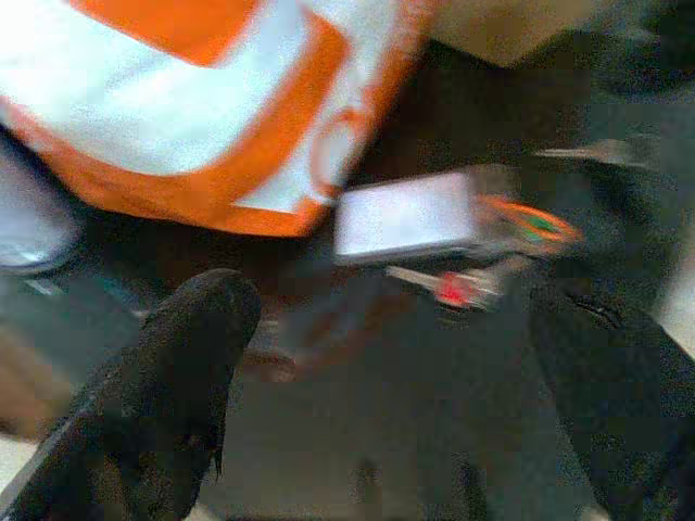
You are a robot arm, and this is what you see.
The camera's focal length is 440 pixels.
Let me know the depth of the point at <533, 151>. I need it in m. Roughly 0.295 meters from the viewpoint.
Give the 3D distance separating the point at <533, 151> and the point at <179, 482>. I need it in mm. I'd say 292 millimeters.
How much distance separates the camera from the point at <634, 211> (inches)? Close to 10.2 inches.
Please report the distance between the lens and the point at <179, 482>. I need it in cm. About 6.7 centimeters from the camera.
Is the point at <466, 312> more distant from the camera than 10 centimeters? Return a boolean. true
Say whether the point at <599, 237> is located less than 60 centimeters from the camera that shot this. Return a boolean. true
